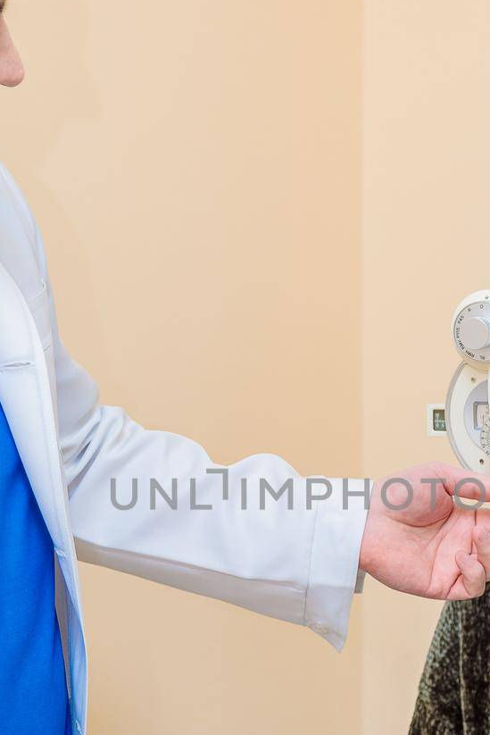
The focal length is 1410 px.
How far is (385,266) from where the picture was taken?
2.12 metres

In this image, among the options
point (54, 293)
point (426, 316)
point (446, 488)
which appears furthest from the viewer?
point (426, 316)

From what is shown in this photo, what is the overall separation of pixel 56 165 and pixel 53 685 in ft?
2.39

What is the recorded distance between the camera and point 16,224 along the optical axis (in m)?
1.35

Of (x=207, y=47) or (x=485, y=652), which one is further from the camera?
(x=207, y=47)

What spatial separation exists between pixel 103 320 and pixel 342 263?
0.48 metres

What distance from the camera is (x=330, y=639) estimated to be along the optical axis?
1368mm

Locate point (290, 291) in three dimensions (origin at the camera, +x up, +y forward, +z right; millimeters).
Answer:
(109, 2048, 66)

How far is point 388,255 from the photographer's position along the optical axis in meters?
2.11

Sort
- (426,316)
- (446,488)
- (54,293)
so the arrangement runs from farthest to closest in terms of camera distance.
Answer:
(426,316) > (54,293) > (446,488)

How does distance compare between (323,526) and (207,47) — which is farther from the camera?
(207,47)

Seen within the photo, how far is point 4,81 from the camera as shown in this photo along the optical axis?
1151 mm

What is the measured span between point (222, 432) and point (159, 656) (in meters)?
0.32

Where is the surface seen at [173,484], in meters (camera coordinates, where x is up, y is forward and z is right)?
(-0.11, 1.36, -0.07)

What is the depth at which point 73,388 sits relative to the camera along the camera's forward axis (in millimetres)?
1376

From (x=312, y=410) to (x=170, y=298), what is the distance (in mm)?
336

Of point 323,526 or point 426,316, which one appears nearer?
point 323,526

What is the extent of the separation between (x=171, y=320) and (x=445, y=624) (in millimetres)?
602

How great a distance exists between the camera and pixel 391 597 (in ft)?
6.98

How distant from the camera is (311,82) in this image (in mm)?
2060

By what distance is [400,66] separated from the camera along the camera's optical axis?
2.07 m

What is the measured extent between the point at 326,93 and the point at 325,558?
0.95 m

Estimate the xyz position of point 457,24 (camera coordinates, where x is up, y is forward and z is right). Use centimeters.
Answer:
(47, 196, 29)
